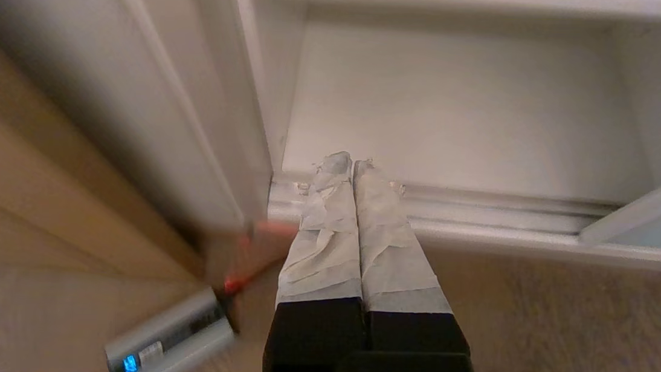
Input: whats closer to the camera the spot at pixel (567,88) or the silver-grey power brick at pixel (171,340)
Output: silver-grey power brick at pixel (171,340)
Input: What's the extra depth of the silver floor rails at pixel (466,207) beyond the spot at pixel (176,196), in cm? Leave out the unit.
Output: 15.0
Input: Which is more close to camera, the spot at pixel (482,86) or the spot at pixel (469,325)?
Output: spot at pixel (469,325)
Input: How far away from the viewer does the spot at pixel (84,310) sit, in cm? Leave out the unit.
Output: 74.7
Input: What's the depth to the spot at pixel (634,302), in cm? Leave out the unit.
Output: 80.7
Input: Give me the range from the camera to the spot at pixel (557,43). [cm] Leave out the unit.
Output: 99.7
